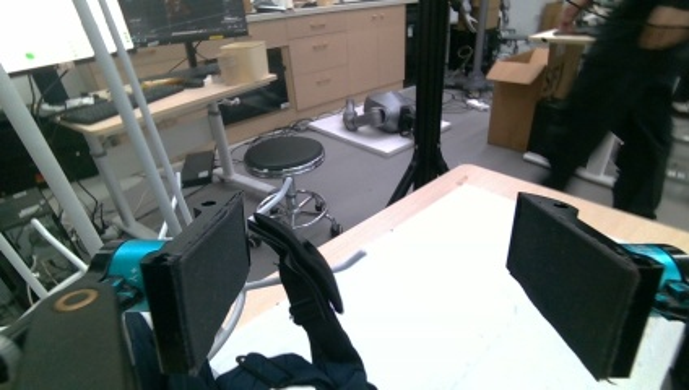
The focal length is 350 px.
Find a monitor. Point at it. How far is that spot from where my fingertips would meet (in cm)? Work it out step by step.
Where the fingertips would meet: at (374, 217), depth ~ 11.4 cm
Monitor: at (166, 21), depth ~ 152.8 cm
Ahead = object depth - fingertip depth = 152.8 - 11.4 = 141.4 cm
Right of the fingertips ~ -78.7 cm
Down from the fingertips ~ -76.2 cm
Distance = sqrt(ahead**2 + right**2 + down**2) = sqrt(141.4**2 + (-78.7)**2 + (-76.2)**2) = 178.9 cm
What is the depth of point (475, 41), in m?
3.286
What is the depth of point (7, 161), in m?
2.018
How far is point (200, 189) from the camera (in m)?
2.048
